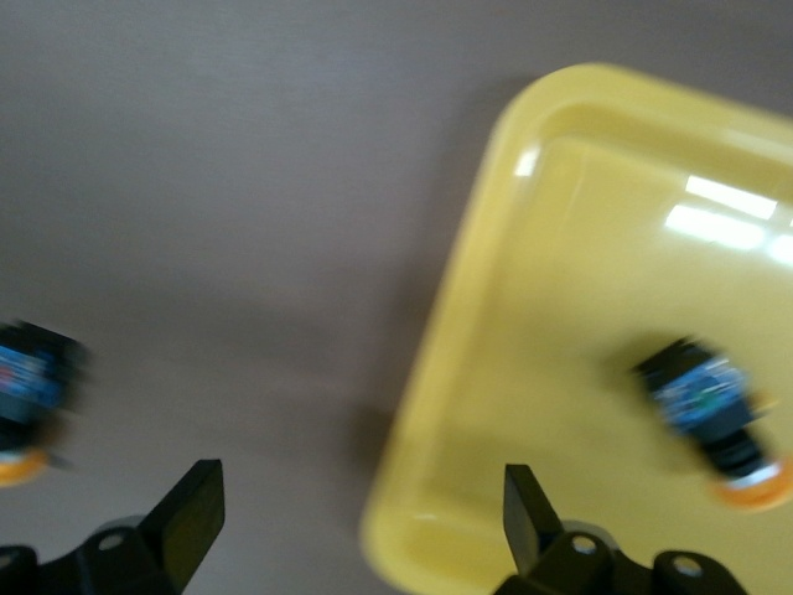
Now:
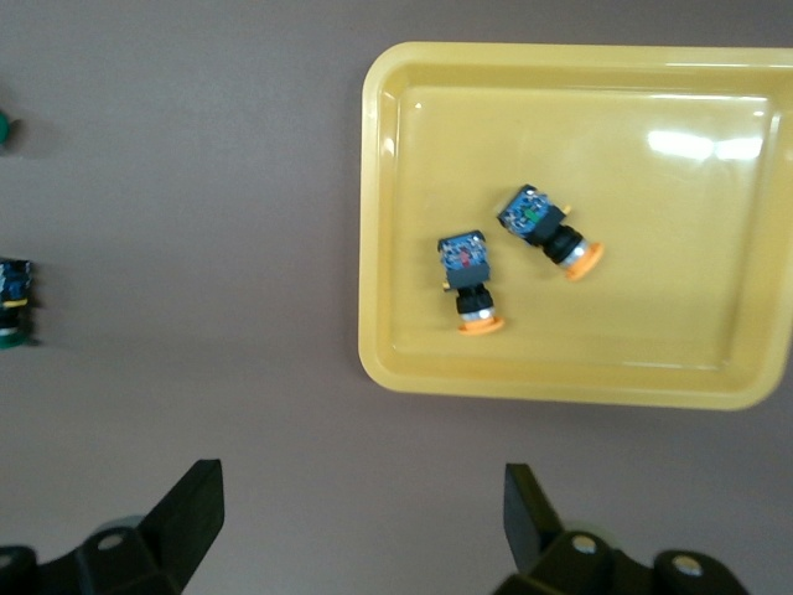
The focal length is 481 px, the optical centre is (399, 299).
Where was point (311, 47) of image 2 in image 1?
[421, 24]
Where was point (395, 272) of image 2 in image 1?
[453, 408]
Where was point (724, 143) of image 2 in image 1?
out of view
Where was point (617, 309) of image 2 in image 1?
[760, 541]
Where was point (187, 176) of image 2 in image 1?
[159, 174]
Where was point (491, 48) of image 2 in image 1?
[734, 119]
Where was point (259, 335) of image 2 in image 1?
[215, 442]
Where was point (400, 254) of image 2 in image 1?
[468, 385]
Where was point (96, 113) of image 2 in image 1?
[22, 24]
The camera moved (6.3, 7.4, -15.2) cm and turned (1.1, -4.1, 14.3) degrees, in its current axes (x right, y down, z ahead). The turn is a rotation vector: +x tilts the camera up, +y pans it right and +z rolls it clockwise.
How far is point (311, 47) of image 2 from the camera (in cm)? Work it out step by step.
Same point in image 1: (421, 24)
Lens distortion: small
Corrected for the turn = (421, 24) rotated by (-1.1, 4.1, -14.3) degrees = (388, 35)
Shift in x = 388 − 311 = 77 px
Pixels from centre = 388 − 399 = -11 px
Depth = (focal length × move right − pixels from centre × move ahead) ÷ shift = (481 × 6.3 − (-11) × (-15.2)) ÷ 77 = (3030.3 − 167.2) ÷ 77 = 2863.1 ÷ 77 = 37.2 cm
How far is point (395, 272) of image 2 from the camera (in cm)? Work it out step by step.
Same point in image 1: (453, 408)
Lens distortion: small
Corrected for the turn = (453, 408) rotated by (-1.1, 4.1, -14.3) degrees = (515, 398)
Shift in y = 398 − 272 = 126 px
Pixels from centre = 398 − 299 = 99 px
Depth = (focal length × move down − pixels from centre × move ahead) ÷ shift = (481 × 7.4 − 99 × (-15.2)) ÷ 126 = (3559.4 − (-1504.8)) ÷ 126 = 5064.2 ÷ 126 = 40.2 cm
